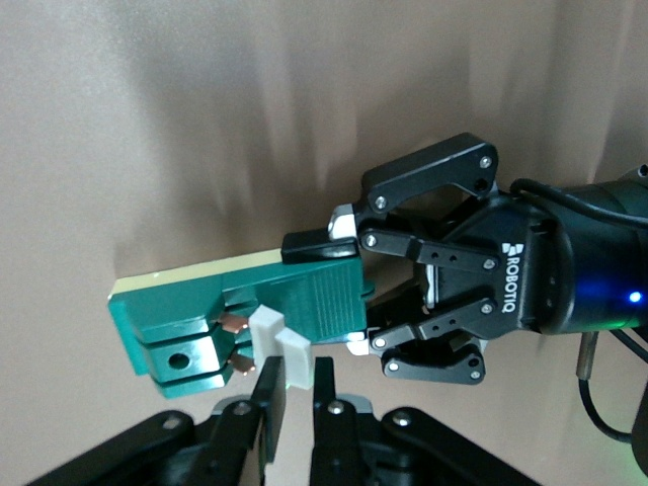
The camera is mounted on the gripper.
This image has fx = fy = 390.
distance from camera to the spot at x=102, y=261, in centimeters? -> Maybe 18.7cm.
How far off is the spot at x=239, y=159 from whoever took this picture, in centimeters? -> I'd say 18.2cm.
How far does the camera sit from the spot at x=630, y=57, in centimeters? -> It's roughly 20.5cm from the lens.
